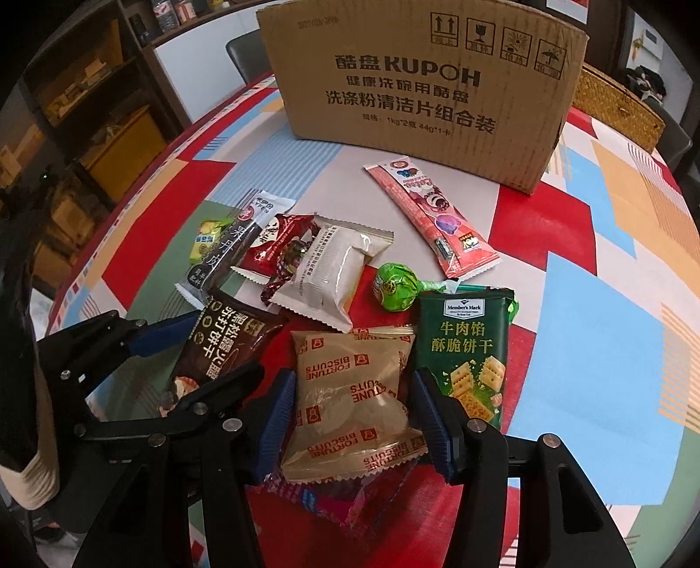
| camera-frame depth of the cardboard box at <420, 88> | 14 cm |
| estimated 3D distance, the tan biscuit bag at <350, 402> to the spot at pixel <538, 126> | 20 cm |
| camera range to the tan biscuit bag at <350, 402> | 10 cm |
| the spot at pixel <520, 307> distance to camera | 14 cm |
